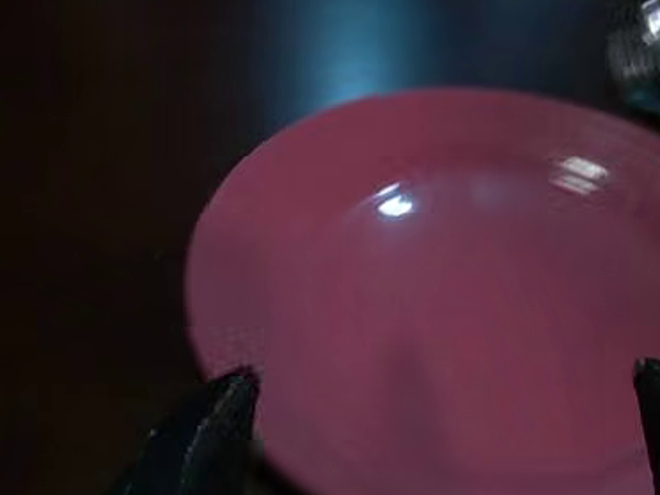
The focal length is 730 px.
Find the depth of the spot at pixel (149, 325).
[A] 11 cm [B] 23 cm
[B] 23 cm

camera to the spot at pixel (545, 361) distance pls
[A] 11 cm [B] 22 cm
[B] 22 cm

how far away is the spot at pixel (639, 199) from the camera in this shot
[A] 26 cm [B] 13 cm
[A] 26 cm

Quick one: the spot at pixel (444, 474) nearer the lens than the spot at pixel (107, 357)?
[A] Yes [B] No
[A] Yes

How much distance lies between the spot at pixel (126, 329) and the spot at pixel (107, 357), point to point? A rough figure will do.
1 cm

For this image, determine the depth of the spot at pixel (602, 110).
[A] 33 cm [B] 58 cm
[A] 33 cm

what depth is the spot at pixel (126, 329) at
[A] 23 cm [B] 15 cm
[A] 23 cm

